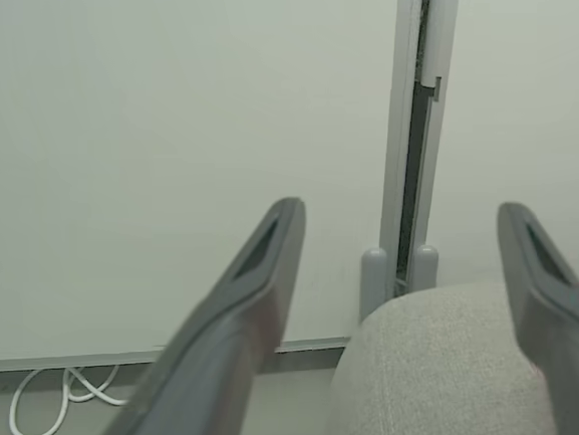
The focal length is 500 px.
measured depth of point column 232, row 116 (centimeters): 65.4
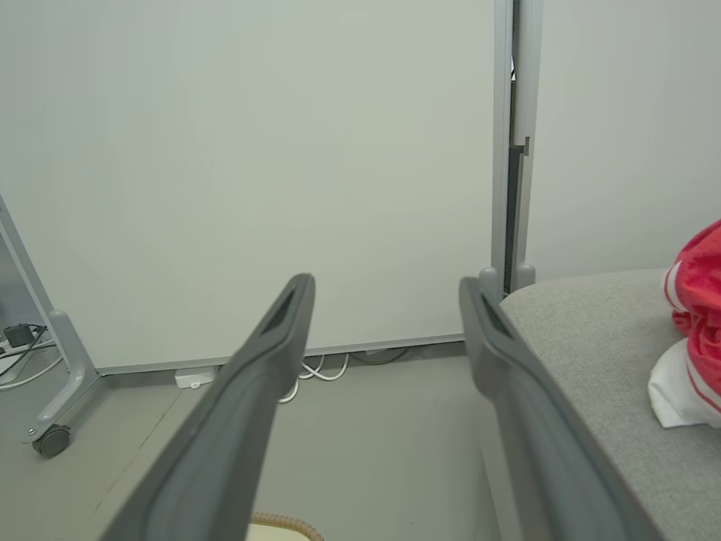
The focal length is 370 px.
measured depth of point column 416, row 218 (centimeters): 72.9
